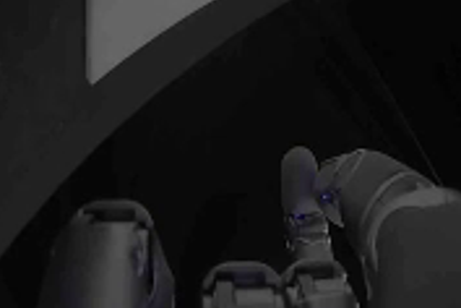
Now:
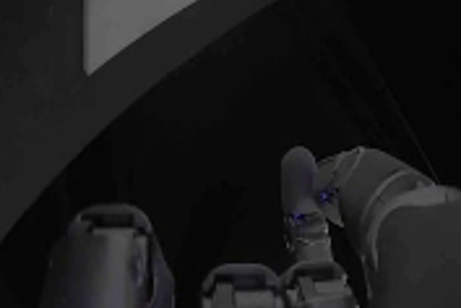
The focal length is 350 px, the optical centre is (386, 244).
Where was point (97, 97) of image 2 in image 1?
[100, 107]
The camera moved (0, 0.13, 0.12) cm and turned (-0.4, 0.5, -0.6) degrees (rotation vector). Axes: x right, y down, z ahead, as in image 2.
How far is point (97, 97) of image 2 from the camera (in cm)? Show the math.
Match in image 1: (100, 107)
Lens distortion: too large to triangulate
Depth ≈ 20.1 cm
